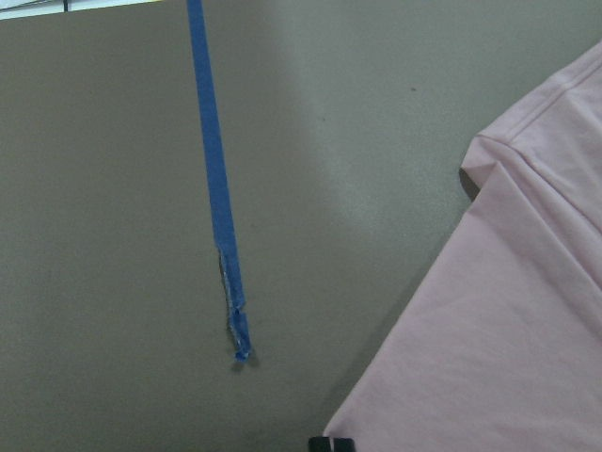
1. Tell me the distance from the viewpoint to the spot at (155, 284). Answer in mm. Tell me briefly.
Maybe 240 millimeters.
2. which is deeper the spot at (300, 376) or the spot at (364, 102)
Answer in a sentence.
I think the spot at (364, 102).
3. What's the range from the camera to the spot at (185, 262)? Answer in mm. Answer in a sentence.
It's roughly 247 millimeters from the lens.
4. how far the spot at (155, 284) from the spot at (364, 102)
Answer in mm. Answer in a sentence.
It's about 184 millimeters.
5. distance camera the spot at (176, 332)
Answer in mm. Answer in a sentence.
The depth is 229 millimeters.
